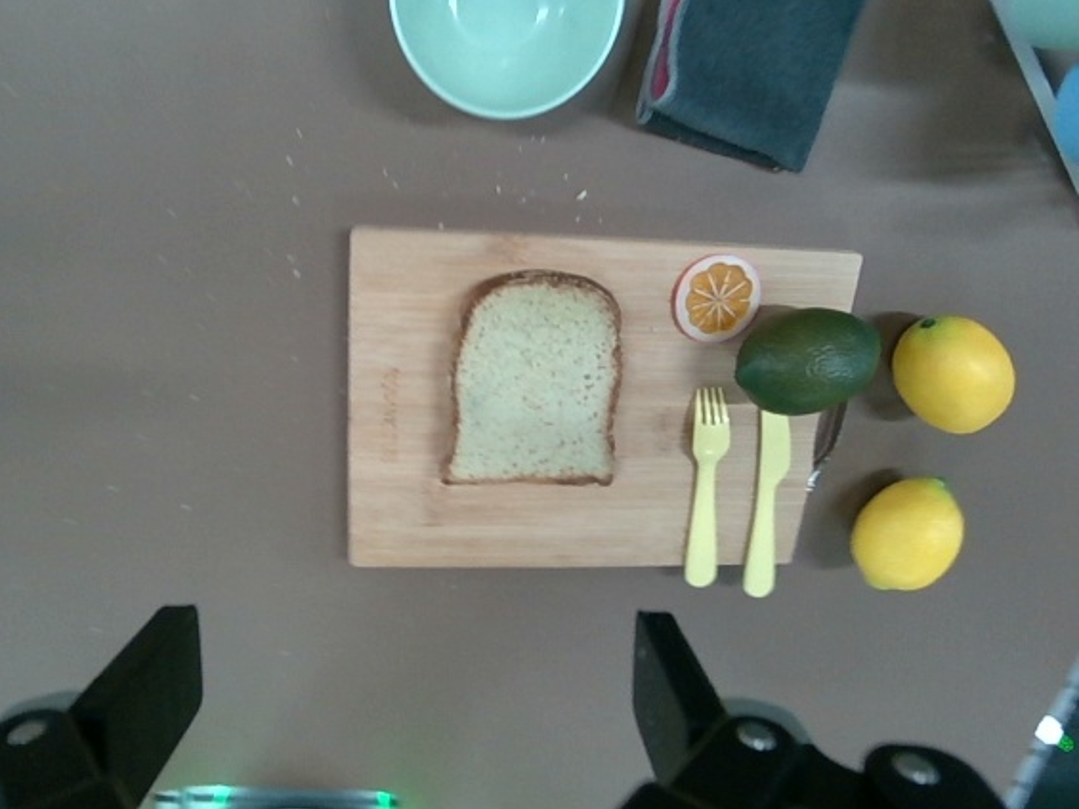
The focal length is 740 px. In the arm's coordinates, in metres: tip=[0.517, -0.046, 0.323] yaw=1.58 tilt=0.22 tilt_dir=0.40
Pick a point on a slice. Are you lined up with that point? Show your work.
Slice: pixel (537, 348)
Where the gripper would land: (407, 299)
Offset right in the picture ≈ 0.081 m
Offset up in the picture ≈ -0.032 m
Picture right, in the arm's axes = (cos(yaw), sin(yaw)) = (cos(1.58), sin(1.58)) = (-0.009, 1.000)
Picture up, in the arm's axes = (-sin(yaw), cos(yaw)) = (-1.000, -0.009)
Move = offset right · picture right + offset up · picture up = 0.081 · (-0.009, 1.000) + (-0.032) · (-1.000, -0.009) = (0.031, 0.081) m
New position = tip + move = (0.517, -0.046) + (0.031, 0.081) = (0.548, 0.035) m
Length of the move = √(0.031² + 0.081²) = 0.087 m
Lined up (within 0.02 m)? 0.087 ≥ 0.02, so no
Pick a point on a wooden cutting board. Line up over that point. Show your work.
Wooden cutting board: pixel (411, 275)
Where the gripper would land: (407, 299)
Offset right in the picture ≈ 0.003 m
Offset up in the picture ≈ 0.015 m
Picture right, in the arm's axes = (cos(yaw), sin(yaw)) = (cos(1.58), sin(1.58)) = (-0.009, 1.000)
Picture up, in the arm's axes = (-sin(yaw), cos(yaw)) = (-1.000, -0.009)
Move = offset right · picture right + offset up · picture up = 0.003 · (-0.009, 1.000) + 0.015 · (-1.000, -0.009) = (-0.015, 0.003) m
New position = tip + move = (0.517, -0.046) + (-0.015, 0.003) = (0.502, -0.043) m
Length of the move = √((-0.015)² + 0.003²) = 0.015 m
Lined up before moving (within 0.02 m)? 0.015 < 0.02, so yes
